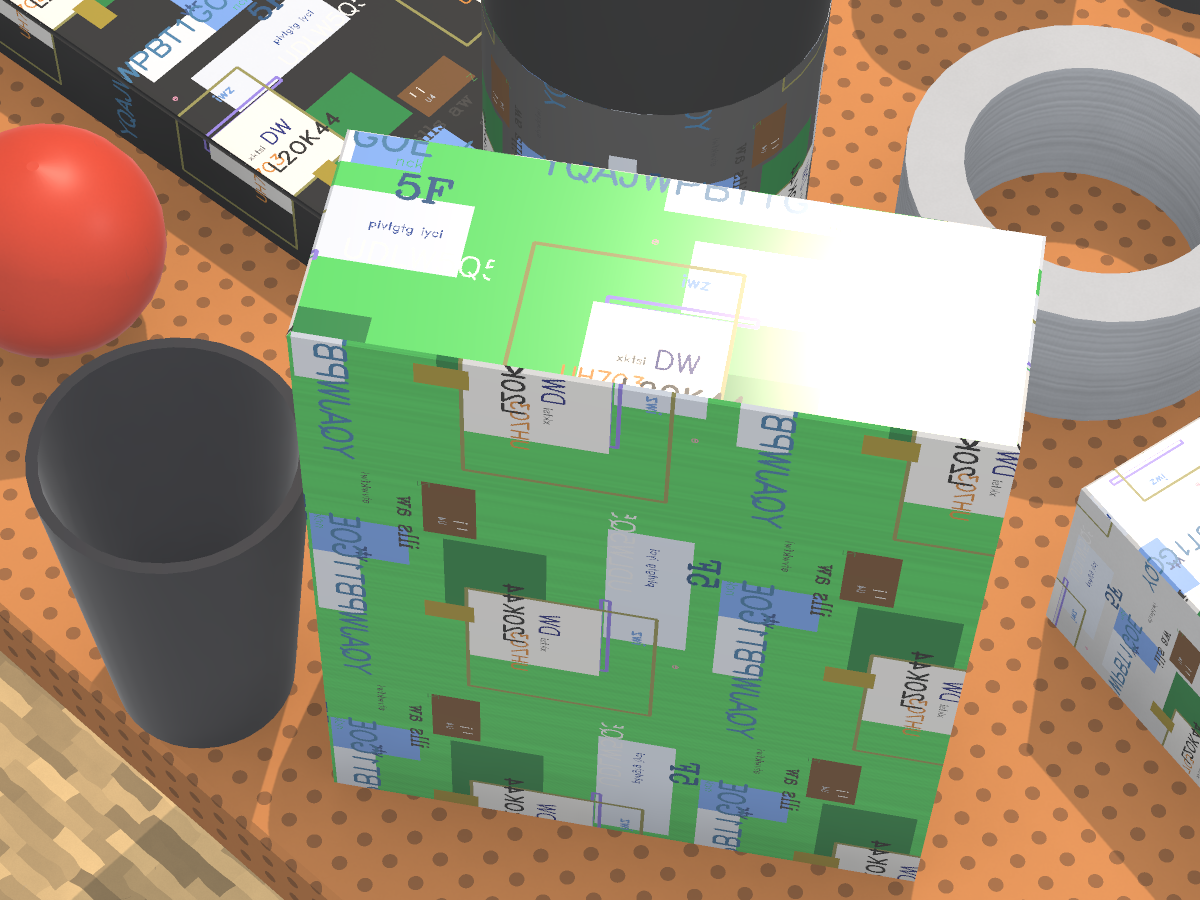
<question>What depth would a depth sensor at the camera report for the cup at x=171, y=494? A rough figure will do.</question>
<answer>0.80 meters from the camera.</answer>
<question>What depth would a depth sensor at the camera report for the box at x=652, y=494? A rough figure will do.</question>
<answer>I'd say 0.66 meters.</answer>
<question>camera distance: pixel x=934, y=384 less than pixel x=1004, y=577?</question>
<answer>Yes</answer>
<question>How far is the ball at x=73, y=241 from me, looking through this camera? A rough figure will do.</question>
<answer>Looks like 0.83 meters.</answer>
